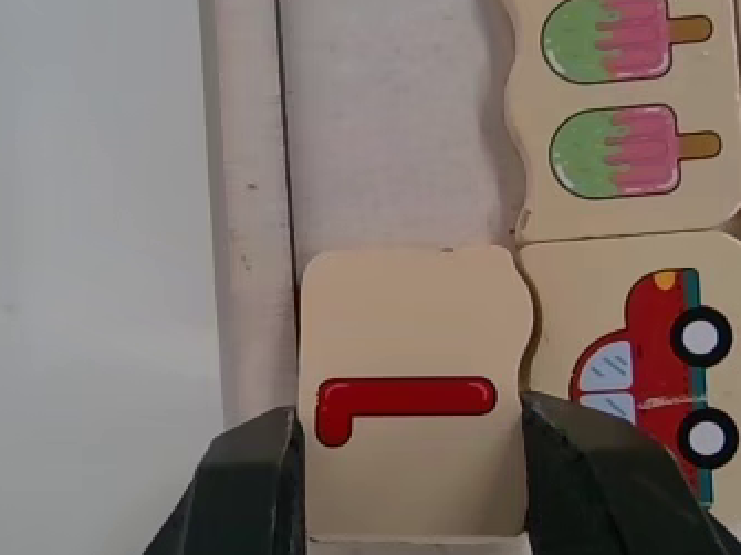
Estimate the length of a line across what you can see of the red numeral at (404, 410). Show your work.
Actual size ≈ 2.0 cm
Opposite edges: (316, 414), (491, 407)
Size in pixels = sqrt((491 - 316)^2 + (414 - 407)^2) = 175 px
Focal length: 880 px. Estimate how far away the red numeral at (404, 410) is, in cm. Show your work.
Depth = focal length * actual size / size in pixels = 880 * 2.0 / 175 = 10.1 cm
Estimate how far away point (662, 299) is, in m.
0.107
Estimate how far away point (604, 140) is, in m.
0.107
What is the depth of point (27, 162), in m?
0.117
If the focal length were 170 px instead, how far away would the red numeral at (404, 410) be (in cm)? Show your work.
Depth = focal length * actual size / size in pixels = 170 * 2.0 / 175 = 1.9 cm
